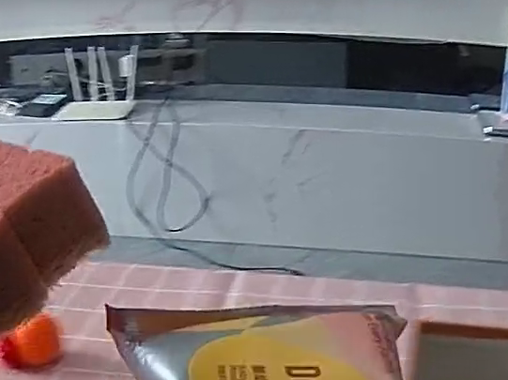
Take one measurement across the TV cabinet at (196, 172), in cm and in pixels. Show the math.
Physical span ≈ 34.3 cm
Opposite edges: (193, 238), (201, 103)
Apparent span = √((201 - 193)² + (238 - 103)²) = 135 px
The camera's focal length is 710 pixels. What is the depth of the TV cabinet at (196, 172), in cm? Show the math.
Depth = focal length × physical span / apparent span = 710 × 34.3 / 135 = 180.4 cm
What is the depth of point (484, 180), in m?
1.585
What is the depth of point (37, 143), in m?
1.687
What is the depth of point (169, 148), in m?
1.649
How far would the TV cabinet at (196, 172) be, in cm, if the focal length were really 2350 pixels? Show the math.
Depth = focal length × physical span / apparent span = 2350 × 34.3 / 135 = 597.1 cm
